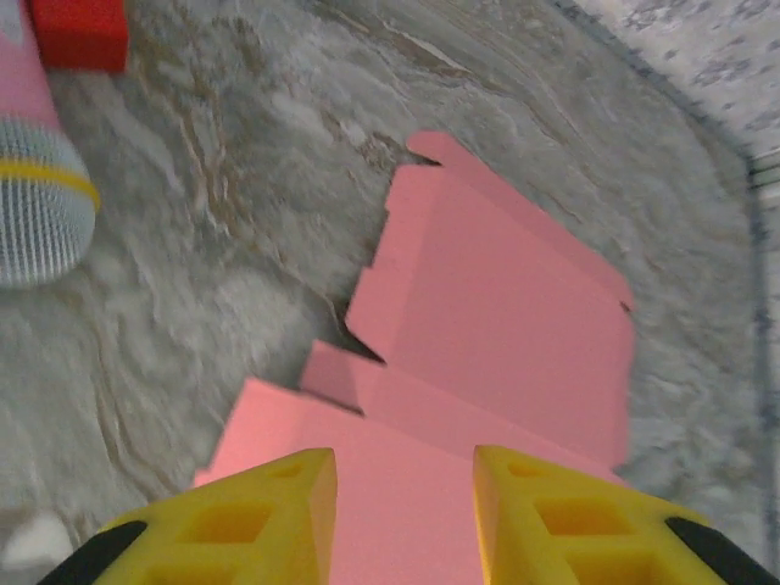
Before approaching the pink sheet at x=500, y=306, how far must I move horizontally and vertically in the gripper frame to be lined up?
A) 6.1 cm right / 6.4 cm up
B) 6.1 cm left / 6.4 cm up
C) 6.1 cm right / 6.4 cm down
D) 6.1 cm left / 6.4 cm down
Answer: C)
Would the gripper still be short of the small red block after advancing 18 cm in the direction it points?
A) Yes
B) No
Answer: B)
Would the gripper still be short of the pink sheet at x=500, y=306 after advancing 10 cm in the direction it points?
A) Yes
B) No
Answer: A)
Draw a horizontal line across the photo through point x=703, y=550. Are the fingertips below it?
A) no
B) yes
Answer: A)
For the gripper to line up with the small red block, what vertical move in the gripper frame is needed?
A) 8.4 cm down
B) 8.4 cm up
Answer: B)
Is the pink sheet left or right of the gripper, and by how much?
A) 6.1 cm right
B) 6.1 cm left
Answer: A)
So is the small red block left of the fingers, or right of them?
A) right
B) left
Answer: B)
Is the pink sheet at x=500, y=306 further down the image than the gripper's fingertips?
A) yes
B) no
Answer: B)
